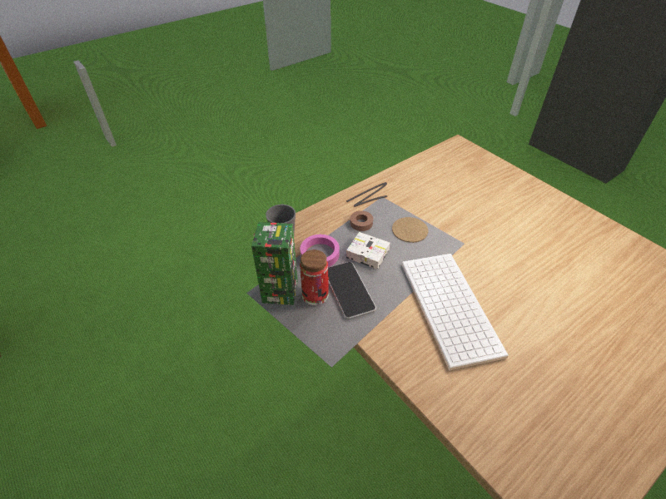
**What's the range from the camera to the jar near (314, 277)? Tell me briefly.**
Maybe 95.1 cm.

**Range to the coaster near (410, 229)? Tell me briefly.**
The camera is 120.1 cm from the coaster near (410, 229).

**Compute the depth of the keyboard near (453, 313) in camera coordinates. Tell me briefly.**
Estimated at 99.3 cm.

